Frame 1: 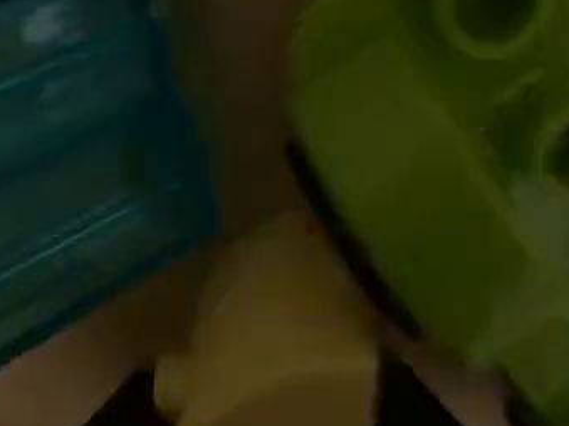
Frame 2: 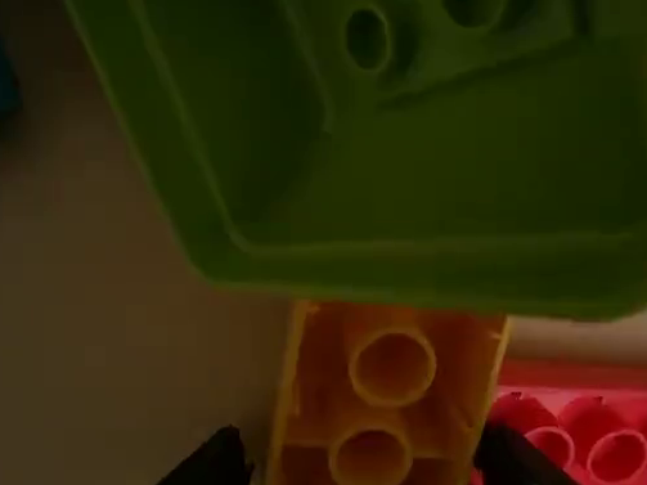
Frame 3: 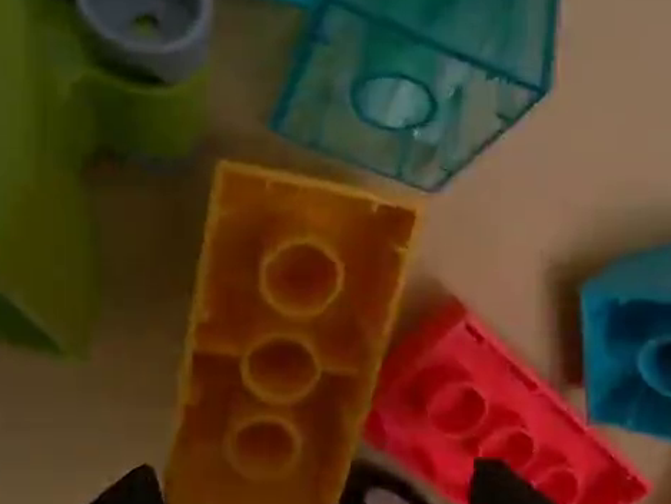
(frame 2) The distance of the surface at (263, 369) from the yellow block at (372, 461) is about 1.2 inches.
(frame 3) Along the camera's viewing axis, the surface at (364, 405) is 3.7 inches out.
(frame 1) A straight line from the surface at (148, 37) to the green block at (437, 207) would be 1.3 inches long.
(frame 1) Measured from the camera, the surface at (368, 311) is 2.8 inches away.
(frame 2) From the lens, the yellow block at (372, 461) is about 3.1 inches away.
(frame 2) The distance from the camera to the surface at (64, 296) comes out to 3.7 inches.
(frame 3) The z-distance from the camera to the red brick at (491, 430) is 4.4 inches.
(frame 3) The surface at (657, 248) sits 4.6 inches from the camera.
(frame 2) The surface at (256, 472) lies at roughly 4.0 inches from the camera.
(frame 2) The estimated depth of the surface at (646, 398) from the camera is 3.5 inches.
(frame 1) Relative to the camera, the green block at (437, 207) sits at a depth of 2.2 inches.
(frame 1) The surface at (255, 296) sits 2.8 inches from the camera.
